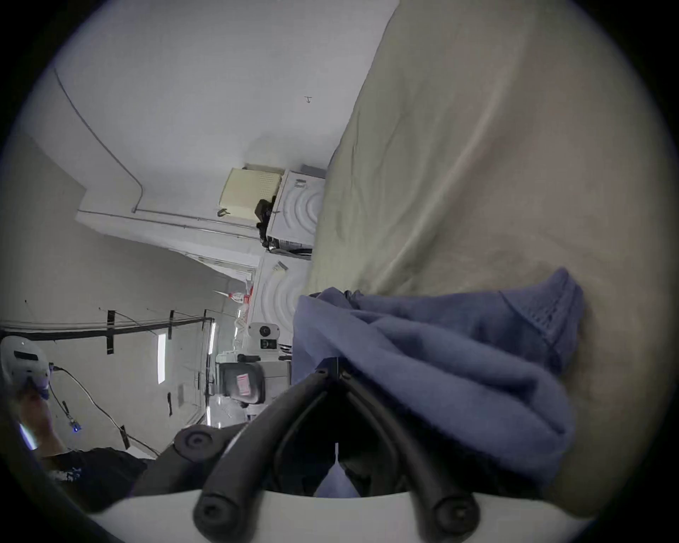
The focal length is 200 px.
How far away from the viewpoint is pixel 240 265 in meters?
2.92

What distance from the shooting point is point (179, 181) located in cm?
170.8

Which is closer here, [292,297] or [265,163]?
[292,297]

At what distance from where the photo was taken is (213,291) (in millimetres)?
5140

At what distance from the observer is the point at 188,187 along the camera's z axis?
179.5cm

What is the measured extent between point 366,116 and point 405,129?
26.2 cm

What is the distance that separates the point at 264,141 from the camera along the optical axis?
1219 mm

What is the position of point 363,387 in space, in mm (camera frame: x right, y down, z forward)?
(10, 49, 76)

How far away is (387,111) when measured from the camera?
0.609 ft

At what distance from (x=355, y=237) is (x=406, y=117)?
0.503 feet

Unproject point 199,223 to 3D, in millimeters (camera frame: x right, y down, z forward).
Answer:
(-1690, -590, 2011)

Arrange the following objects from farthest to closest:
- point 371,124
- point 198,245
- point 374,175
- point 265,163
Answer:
point 198,245, point 265,163, point 371,124, point 374,175

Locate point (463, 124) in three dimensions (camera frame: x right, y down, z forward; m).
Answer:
(0.061, -0.073, 0.069)

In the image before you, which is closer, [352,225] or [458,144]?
[458,144]

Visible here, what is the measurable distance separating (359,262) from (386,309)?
0.10 metres

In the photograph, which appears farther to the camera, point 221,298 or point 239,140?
point 221,298

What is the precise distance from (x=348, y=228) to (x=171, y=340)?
19.459 feet

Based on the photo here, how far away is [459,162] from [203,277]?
6.13 metres

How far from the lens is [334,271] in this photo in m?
0.36

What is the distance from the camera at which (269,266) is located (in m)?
1.23

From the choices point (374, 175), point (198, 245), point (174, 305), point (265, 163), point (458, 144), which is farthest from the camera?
point (174, 305)

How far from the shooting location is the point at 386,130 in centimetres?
18.4
